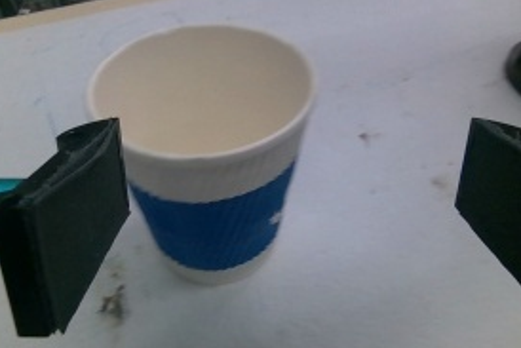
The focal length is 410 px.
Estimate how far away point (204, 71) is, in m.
0.17
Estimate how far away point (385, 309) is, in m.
0.18
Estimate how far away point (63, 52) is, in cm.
33.4
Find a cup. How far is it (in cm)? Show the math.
Location: (206, 88)
Edge pixels: (171, 30), (274, 238)
Size in the image = √((274 - 171)² + (238 - 30)²) = 232 px
Physical size ≈ 9.8 cm
Distance from the camera = focal length · physical size / size in the image = 410 · 9.8 / 232 = 17.3 cm
